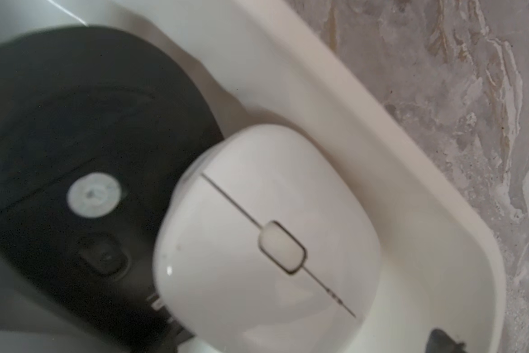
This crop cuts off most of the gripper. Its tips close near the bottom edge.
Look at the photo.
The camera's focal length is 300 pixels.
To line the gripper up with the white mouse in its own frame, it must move 5 centimetres up.
